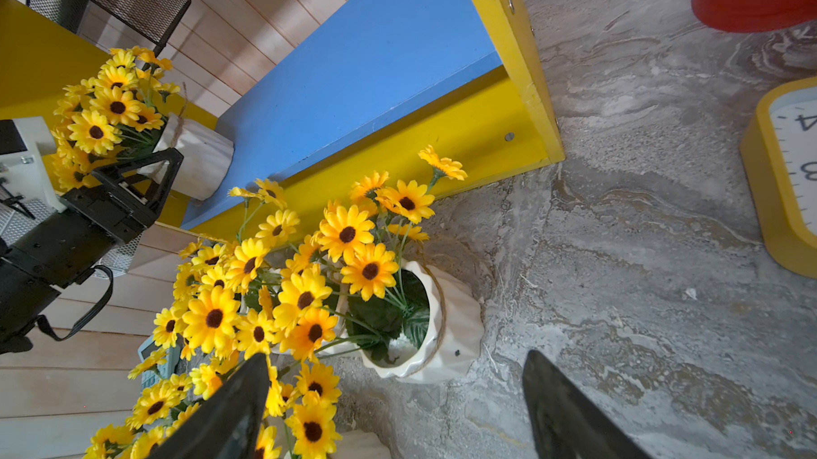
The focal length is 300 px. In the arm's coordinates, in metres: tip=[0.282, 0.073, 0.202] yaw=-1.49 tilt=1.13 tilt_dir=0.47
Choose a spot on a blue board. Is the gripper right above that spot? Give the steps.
Blue board: at (404, 45)
Where the gripper would land: (558, 382)
Error right in the picture ≈ -0.032 m
Error up in the picture ≈ 0.229 m
Picture right, in the arm's axes = (cos(yaw), sin(yaw)) = (cos(-1.49), sin(-1.49)) = (0.081, -0.997)
Picture up, in the arm's axes = (-sin(yaw), cos(yaw)) = (0.997, 0.081)
Move = error right · picture right + error up · picture up = -0.032 · (0.081, -0.997) + 0.229 · (0.997, 0.081) = (0.226, 0.050) m
New position = tip + move = (0.282, 0.073) + (0.226, 0.050) = (0.508, 0.123) m
Distance to move = √(0.226² + 0.050²) = 0.231 m
Lined up (within 0.02 m)? 0.231 ≥ 0.02, so no
